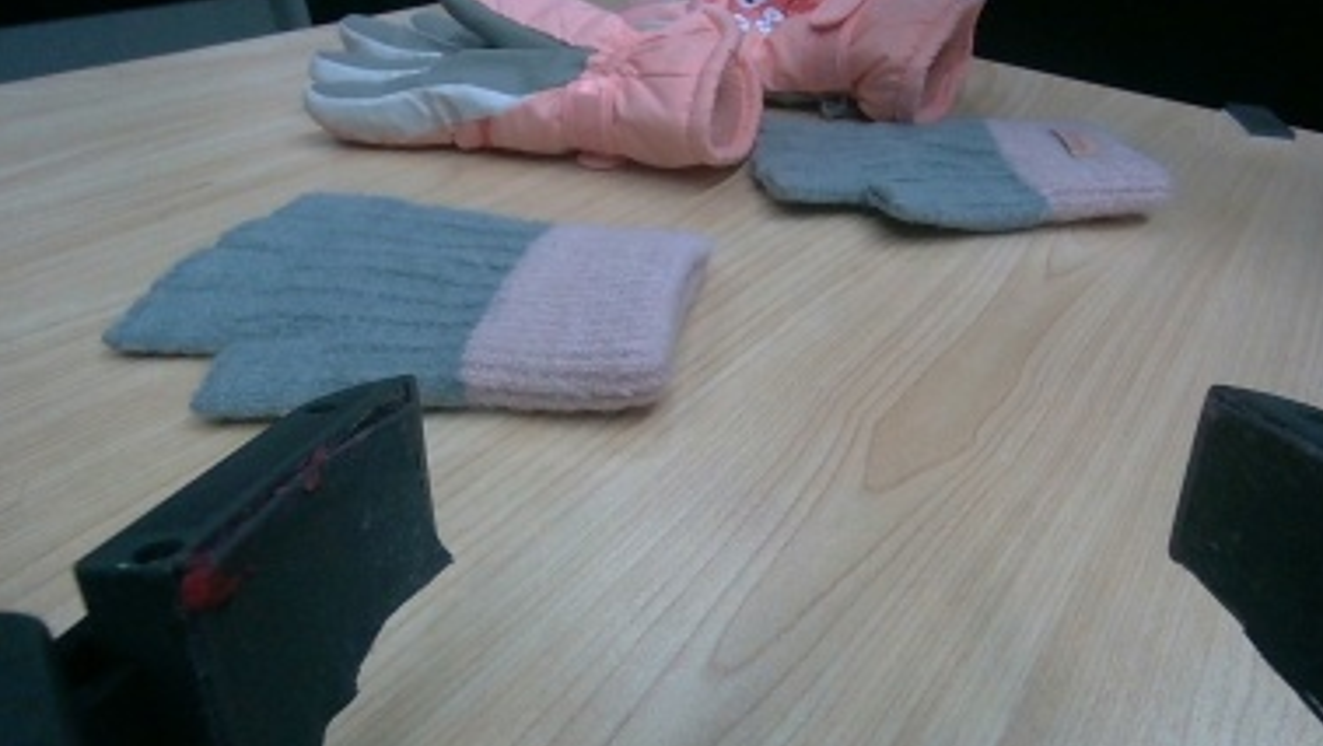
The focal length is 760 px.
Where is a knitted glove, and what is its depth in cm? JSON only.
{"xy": [992, 176], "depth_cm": 29.3}
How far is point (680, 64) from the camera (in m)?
0.288
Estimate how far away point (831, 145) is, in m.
0.319
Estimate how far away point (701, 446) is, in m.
0.188
